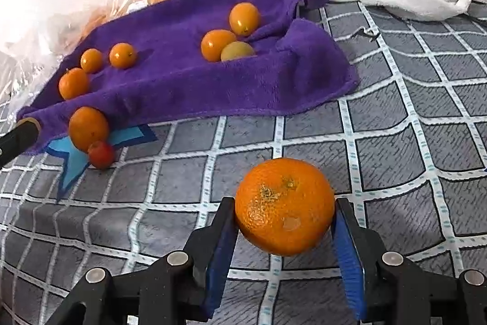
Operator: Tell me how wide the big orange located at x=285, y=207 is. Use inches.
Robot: about 1.6 in
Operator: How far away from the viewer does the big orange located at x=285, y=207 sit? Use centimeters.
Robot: about 10.1 cm
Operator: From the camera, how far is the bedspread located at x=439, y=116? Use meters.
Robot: about 0.155 m
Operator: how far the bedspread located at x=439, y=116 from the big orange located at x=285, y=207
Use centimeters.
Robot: about 11.6 cm
